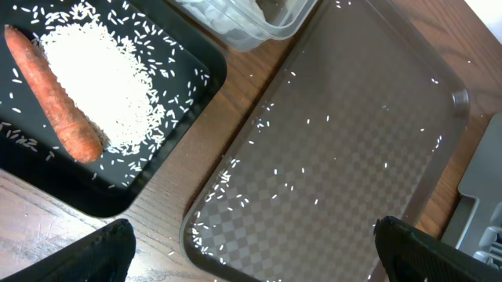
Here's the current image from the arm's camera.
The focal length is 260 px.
In gripper-forward terms, how far away is the carrot from the tips? A rough figure will do. Tell me briefly.
13 cm along the approach axis.

How far is the black tray at (61, 176) from me, looking through this camera? A rough figure will do. Tell me briefly.
Approximately 24 cm.

Which way, and how far, should the hand shift sideways to be centered on the black tray at (61, 176)? A rough figure will do. Tell me briefly.
It's 18 cm to the left.

Please say if the carrot is on the left or right of the tool. Tell me briefly.
It's left for the carrot.

